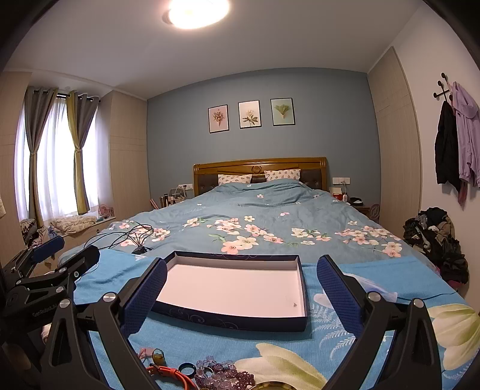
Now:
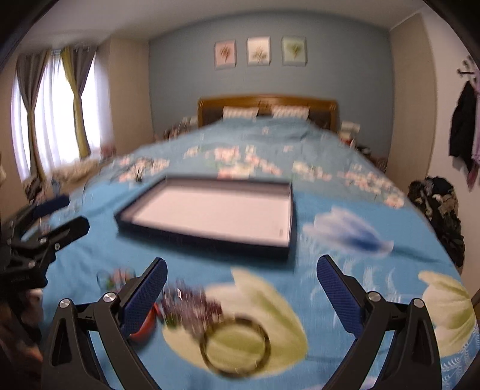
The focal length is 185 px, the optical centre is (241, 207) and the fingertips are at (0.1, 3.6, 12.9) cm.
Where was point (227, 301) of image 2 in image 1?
[257, 372]
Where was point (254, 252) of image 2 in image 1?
[274, 327]
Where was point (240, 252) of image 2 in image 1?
[260, 328]
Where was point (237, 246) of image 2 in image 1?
[257, 321]
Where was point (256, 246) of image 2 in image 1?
[274, 319]
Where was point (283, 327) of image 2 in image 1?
[310, 384]
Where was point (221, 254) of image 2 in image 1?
[243, 331]
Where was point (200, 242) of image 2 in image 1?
[221, 320]
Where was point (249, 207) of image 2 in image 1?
[261, 283]
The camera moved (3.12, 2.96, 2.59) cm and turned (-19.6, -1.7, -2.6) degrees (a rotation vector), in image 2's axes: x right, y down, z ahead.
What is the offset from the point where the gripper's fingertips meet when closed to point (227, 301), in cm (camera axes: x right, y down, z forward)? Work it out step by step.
Same point in image 1: (257, 372)
Lens distortion: too large to triangulate
Estimated depth: about 17.7 cm
Right of the camera: about -1.5 cm
Down from the camera: about 9.9 cm
Offset = (right, down, depth) - fingertips = (-1.5, 9.9, 17.7) - (0.1, 3.6, 12.9) = (-1.6, 6.3, 4.8) cm
Between the fingers? no
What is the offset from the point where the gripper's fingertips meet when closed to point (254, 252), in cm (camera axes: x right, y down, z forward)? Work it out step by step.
Same point in image 1: (274, 327)
Lens distortion: too large to triangulate
Estimated depth: about 22.4 cm
Right of the camera = (x - centre x) * depth / focal length = (254 - 241) * 22.4 / 185 = 1.6 cm
Down from the camera = (y - centre y) * depth / focal length = (252 - 207) * 22.4 / 185 = 5.4 cm
Offset = (right, down, depth) - fingertips = (1.6, 5.4, 22.4) - (0.1, 3.6, 12.9) = (1.5, 1.8, 9.5) cm
Between the fingers? no
